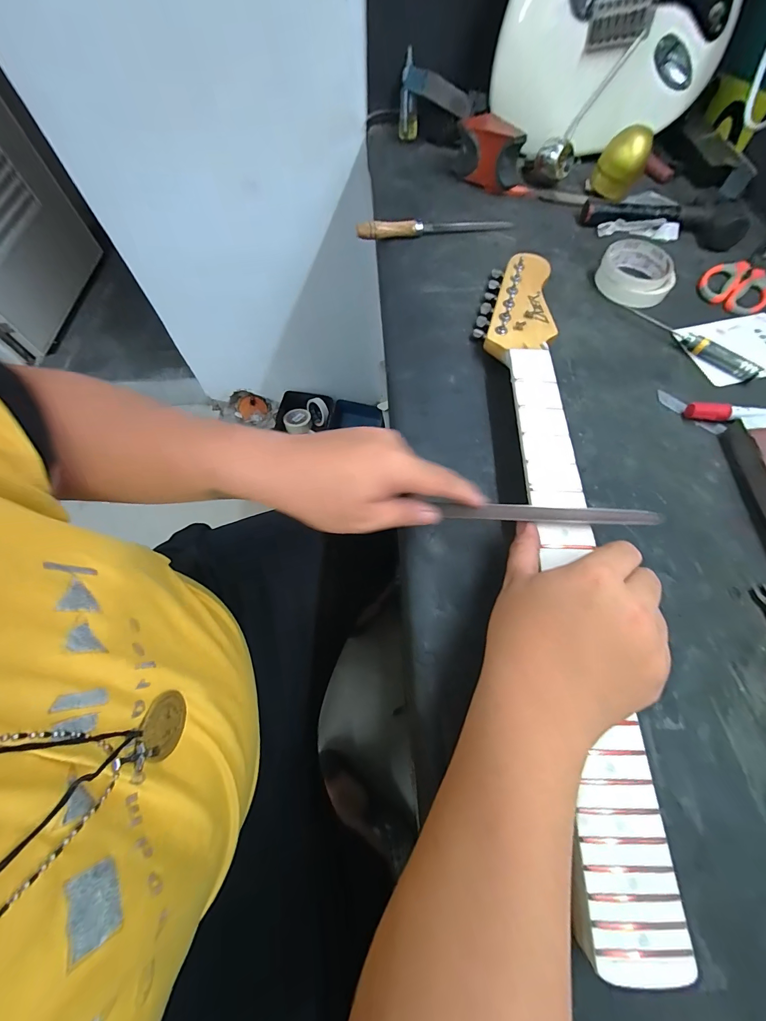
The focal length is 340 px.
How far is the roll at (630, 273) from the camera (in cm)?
45.6
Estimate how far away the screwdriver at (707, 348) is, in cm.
41.6
